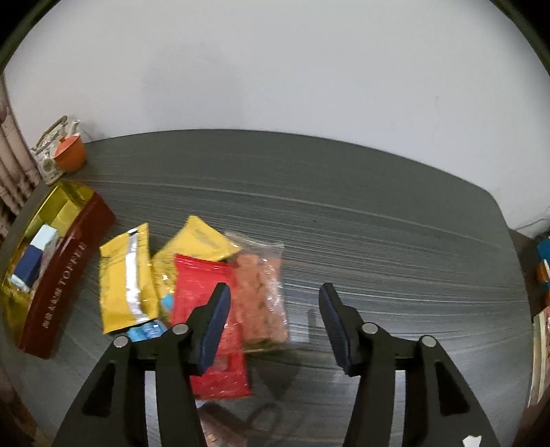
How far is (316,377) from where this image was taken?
0.136 meters

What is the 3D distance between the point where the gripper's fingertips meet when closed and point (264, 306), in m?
0.027

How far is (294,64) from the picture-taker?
23.3 cm

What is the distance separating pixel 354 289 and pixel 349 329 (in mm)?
116

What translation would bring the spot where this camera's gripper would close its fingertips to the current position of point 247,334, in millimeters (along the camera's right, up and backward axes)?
(-19, -36, -9)

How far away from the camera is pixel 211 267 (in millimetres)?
167

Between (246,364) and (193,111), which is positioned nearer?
(246,364)

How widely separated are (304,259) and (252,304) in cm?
7.3

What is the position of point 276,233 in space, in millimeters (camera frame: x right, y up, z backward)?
(4, -1, -216)

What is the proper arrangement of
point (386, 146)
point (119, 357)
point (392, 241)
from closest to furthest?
point (119, 357) < point (392, 241) < point (386, 146)

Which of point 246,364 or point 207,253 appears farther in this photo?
point 207,253

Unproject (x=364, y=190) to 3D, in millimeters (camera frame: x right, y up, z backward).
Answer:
(121, 55, -257)

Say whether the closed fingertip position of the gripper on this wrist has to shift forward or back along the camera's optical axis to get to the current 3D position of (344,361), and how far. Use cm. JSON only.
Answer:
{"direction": "back", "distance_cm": 6.4}

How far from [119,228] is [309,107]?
325 mm

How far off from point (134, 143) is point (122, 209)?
0.671ft

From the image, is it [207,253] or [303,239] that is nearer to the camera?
[207,253]

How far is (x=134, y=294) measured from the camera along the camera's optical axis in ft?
0.495

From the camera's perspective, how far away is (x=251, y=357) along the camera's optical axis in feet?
0.481

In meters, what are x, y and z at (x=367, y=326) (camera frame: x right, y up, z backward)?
(0.039, -0.038, -0.073)

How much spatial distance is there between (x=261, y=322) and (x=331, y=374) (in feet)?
0.243

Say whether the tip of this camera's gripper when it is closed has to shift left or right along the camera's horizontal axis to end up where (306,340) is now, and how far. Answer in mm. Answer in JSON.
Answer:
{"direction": "right", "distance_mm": 26}

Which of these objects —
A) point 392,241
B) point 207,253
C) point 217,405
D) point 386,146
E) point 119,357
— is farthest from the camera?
point 386,146

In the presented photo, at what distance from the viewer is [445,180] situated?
0.291m

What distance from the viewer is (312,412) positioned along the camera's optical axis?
0.388 feet

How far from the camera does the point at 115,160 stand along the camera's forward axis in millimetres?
314

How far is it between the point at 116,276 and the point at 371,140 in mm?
403

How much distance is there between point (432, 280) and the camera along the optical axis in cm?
18.2
